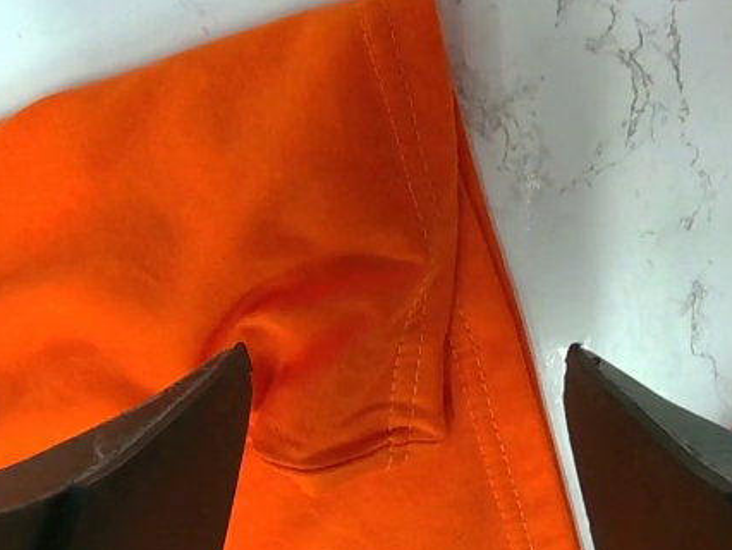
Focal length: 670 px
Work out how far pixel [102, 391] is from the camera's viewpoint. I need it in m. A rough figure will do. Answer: Approximately 0.18 m.
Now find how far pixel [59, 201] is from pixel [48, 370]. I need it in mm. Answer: 45 mm
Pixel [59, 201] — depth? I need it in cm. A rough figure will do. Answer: Pixel [59, 201] sits about 18 cm away.
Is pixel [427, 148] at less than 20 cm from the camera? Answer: Yes.
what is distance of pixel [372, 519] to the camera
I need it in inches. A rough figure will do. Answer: It's 8 in away.
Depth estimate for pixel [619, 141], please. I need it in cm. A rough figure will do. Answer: I'd say 17 cm.
